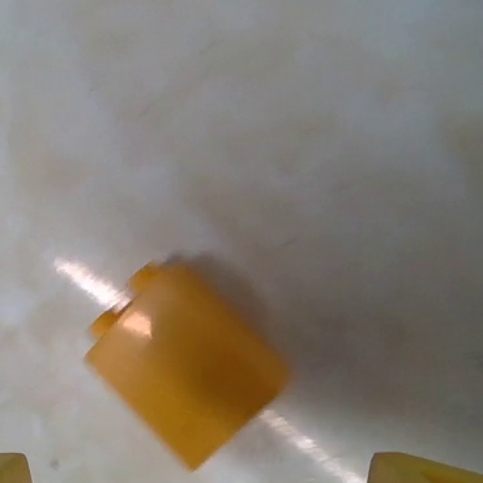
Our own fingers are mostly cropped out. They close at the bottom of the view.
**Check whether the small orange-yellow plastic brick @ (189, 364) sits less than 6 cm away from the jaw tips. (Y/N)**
Y

